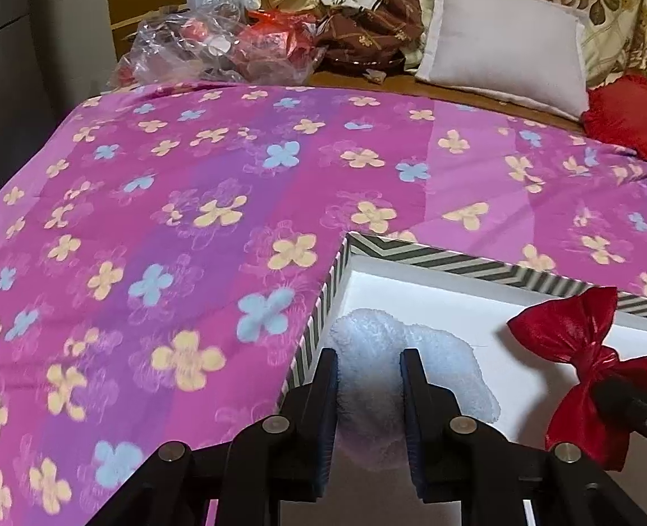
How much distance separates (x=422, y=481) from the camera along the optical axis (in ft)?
0.206

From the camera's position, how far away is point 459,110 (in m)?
0.446

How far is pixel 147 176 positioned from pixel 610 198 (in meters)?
0.549

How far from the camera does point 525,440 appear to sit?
0.156 metres

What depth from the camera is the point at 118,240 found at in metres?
0.283

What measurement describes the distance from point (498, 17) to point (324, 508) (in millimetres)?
875

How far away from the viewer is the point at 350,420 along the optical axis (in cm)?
11.0

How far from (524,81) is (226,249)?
674mm

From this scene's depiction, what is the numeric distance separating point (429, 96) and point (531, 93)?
0.231m

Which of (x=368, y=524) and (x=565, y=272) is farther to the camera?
(x=565, y=272)

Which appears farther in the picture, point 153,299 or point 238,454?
point 153,299

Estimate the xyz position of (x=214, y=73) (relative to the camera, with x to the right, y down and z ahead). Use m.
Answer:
(-0.229, -0.372, 0.589)

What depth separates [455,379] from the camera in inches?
4.72

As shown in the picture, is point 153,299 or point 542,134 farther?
point 542,134

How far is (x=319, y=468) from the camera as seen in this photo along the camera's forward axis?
6.7 cm

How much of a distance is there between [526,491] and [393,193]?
282 millimetres

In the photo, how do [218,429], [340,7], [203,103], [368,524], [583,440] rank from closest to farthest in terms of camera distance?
1. [583,440]
2. [368,524]
3. [218,429]
4. [203,103]
5. [340,7]

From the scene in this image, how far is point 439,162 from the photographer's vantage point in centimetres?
35.0

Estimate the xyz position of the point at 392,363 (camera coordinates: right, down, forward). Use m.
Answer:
(0.023, 0.034, 0.113)

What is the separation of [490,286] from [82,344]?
0.301 metres

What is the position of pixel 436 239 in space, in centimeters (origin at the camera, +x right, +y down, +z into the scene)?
(8.6, -1.8, 25.4)

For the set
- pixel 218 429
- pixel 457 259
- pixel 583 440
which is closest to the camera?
pixel 583 440

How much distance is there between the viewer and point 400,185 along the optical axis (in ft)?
1.051
